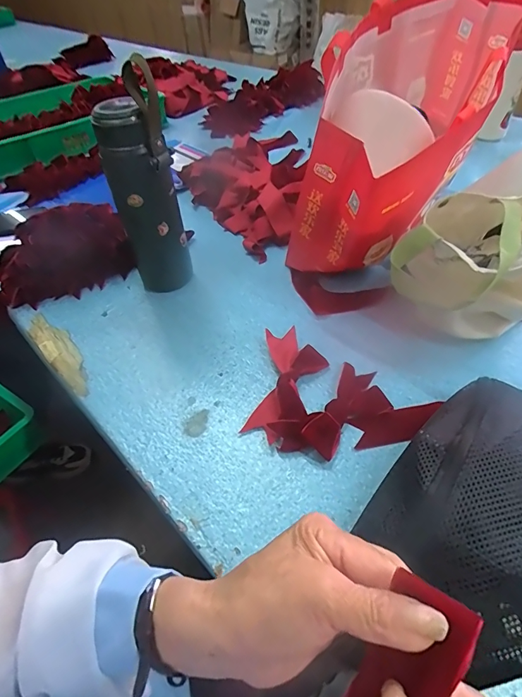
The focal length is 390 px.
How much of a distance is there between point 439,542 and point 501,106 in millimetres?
961

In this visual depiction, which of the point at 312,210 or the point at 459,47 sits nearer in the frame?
the point at 312,210

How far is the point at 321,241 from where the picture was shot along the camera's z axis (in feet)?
1.771

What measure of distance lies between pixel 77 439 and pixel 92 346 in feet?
2.537

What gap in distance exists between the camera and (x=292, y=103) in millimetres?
1151

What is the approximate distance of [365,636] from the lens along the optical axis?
7.24 inches

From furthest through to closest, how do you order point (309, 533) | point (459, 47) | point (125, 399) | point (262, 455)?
point (459, 47) → point (125, 399) → point (262, 455) → point (309, 533)

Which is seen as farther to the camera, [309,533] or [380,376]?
[380,376]

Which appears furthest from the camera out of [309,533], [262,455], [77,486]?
[77,486]

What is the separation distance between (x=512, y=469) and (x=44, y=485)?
1228mm

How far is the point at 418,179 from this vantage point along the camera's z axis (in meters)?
0.441

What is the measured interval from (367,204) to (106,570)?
15.99 inches

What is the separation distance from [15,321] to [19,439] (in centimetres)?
21.9

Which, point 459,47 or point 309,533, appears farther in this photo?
point 459,47

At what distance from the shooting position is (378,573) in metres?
0.202

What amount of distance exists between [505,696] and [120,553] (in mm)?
285

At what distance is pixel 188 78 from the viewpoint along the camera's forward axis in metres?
1.211

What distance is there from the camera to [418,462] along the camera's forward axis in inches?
12.71

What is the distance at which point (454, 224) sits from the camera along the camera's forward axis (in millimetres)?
518

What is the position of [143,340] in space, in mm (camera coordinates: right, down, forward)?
(-163, -11, 546)

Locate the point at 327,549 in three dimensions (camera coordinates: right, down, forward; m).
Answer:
(0.036, 0.109, 0.214)

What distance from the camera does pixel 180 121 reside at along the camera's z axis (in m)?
1.108

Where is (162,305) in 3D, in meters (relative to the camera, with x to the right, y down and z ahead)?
(-0.151, -0.066, 0.606)
